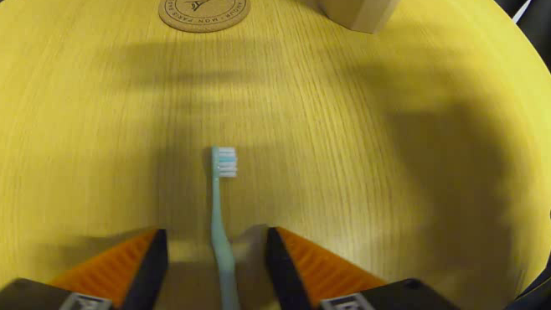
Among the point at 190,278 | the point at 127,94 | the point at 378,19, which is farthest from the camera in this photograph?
the point at 378,19

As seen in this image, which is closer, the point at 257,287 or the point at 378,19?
the point at 257,287

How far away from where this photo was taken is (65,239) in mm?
129

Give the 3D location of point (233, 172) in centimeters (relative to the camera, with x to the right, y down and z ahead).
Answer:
(-2.6, 1.2, 16.3)

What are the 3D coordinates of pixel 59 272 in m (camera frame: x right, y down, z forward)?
(-0.135, 0.098, 0.119)

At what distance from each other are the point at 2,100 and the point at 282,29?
278 mm

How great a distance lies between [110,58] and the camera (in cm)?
18.0

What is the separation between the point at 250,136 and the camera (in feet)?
0.582

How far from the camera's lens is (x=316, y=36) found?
0.715 feet

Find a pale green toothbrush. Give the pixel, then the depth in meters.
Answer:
(224,250), 0.146 meters

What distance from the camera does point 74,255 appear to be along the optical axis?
127mm

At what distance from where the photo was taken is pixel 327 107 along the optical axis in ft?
0.634

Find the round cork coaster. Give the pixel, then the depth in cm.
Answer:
(203, 6), 21.2 cm

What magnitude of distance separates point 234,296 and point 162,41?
0.225 m

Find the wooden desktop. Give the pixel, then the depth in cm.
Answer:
(35, 132), 14.5 cm

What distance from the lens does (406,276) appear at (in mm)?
160

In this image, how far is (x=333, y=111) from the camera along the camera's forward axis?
0.633 ft

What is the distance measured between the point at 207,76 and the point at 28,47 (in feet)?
0.677

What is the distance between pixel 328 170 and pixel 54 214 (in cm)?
18.9
